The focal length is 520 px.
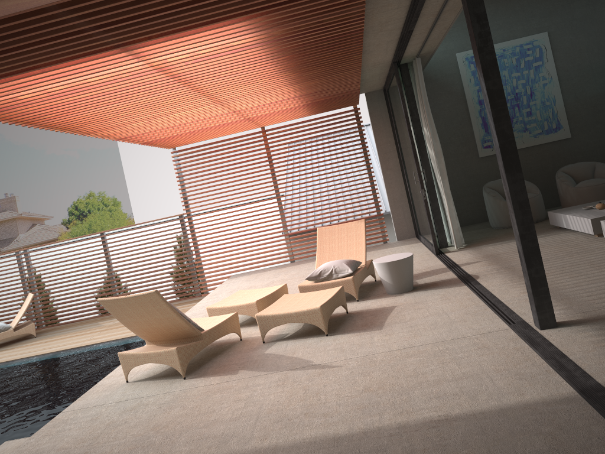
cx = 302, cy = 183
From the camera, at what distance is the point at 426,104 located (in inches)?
309

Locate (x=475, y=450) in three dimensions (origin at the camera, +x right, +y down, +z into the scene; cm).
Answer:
(82, 127, 249)

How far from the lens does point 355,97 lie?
9.21m

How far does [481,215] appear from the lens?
10.1 meters

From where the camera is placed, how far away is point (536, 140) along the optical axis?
32.5 ft

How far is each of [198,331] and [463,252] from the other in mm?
4220

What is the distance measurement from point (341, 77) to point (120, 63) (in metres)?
3.38

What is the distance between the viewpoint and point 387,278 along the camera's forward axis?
232 inches

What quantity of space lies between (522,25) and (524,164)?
8.63ft

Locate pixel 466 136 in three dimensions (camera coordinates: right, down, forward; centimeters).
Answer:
(316, -89, 1006)

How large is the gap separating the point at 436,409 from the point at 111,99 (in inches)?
174

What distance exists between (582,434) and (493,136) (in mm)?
2104

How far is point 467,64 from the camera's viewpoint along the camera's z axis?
394 inches

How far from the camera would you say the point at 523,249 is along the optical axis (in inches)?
149

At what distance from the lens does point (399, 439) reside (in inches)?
108

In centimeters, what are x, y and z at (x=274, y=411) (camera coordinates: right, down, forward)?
(-19, 151, 345)

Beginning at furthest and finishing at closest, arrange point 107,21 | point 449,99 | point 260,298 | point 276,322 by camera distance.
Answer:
point 449,99 > point 260,298 > point 276,322 > point 107,21

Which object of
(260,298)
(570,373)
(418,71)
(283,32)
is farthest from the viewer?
(418,71)

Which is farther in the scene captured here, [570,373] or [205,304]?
[205,304]

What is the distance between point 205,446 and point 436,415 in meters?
1.39

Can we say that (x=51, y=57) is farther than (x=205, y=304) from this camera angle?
No

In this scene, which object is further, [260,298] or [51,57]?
[260,298]

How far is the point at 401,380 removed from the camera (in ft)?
11.5
